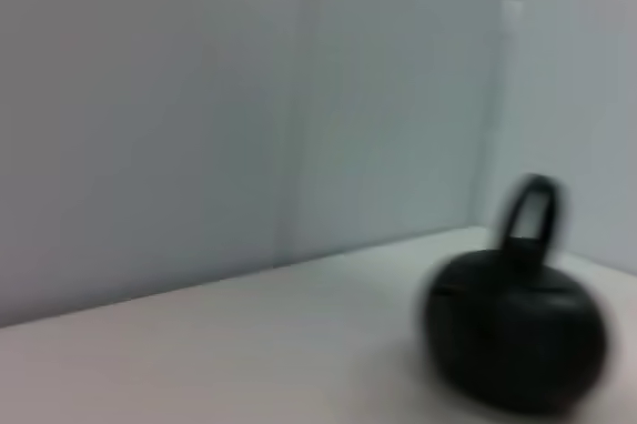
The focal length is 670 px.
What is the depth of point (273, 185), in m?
0.61
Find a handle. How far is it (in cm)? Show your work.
Pixel: (525, 252)
Endpoints: (515, 265), (548, 178)
Apparent size = sqrt((548 - 515)^2 + (265 - 178)^2) = 93 px
Real size: about 6.3 cm
Depth = focal length * real size / apparent size = 670 * 6.3 / 93 = 45.4 cm
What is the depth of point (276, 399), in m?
0.41
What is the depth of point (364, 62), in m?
0.67
